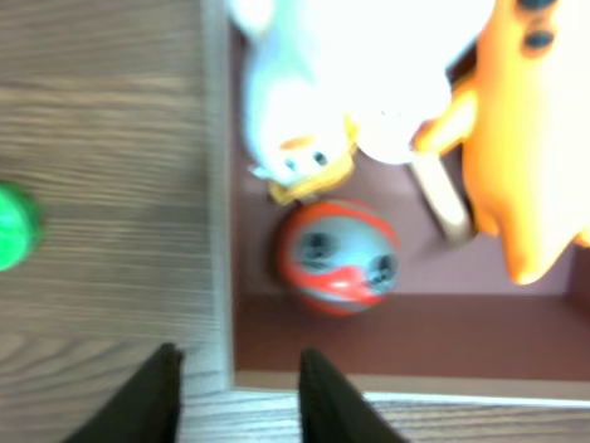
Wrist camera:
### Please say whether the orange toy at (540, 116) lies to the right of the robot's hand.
yes

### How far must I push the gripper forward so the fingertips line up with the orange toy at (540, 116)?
Still 9.1 centimetres.

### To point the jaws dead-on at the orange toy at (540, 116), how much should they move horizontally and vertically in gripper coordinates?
It's 11.9 centimetres to the right and 3.8 centimetres up in the gripper's frame.

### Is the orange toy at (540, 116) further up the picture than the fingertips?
Yes.

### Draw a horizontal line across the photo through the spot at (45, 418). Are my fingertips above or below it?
The fingertips appear above the spot at (45, 418) in the photo.

